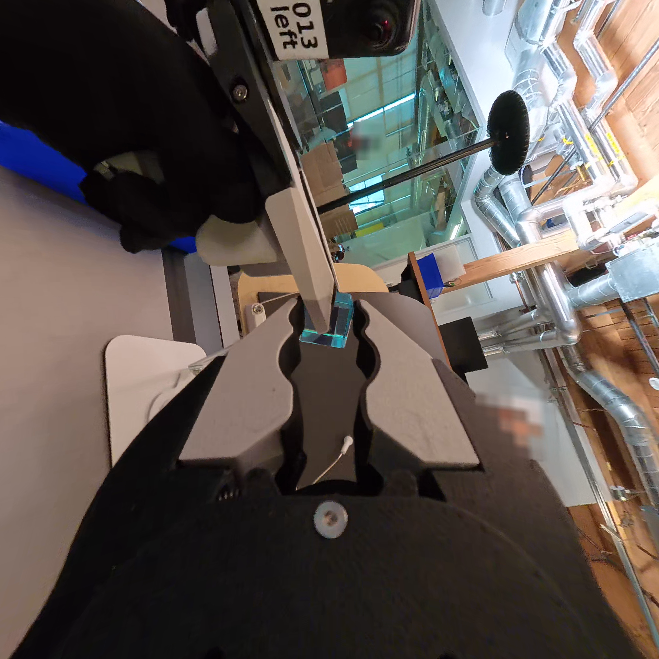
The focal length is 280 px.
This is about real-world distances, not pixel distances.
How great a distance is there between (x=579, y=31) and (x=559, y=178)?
136.4 cm

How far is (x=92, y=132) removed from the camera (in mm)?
123

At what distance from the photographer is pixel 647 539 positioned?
9.268 feet

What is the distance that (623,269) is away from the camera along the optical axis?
6.208ft

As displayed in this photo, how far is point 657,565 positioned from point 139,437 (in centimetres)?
595.2

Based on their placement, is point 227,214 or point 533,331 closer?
point 227,214

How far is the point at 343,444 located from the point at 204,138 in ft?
1.000

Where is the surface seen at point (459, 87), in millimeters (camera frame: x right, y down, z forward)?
(1683, -3141, 3581)

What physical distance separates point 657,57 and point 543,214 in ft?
3.936

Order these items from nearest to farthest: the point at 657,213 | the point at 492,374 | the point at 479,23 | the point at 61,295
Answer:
the point at 61,295 → the point at 657,213 → the point at 479,23 → the point at 492,374

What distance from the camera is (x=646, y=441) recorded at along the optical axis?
2304 mm

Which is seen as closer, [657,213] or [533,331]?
[657,213]

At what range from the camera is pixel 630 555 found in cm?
351.0

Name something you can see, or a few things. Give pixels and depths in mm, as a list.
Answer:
- cube (338, 321): 144 mm

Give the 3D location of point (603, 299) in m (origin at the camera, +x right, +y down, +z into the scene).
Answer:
(2.221, -0.241, 2.244)

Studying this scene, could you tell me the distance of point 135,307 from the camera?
0.369 meters

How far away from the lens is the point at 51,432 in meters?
0.248

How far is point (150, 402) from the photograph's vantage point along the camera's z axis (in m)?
0.344
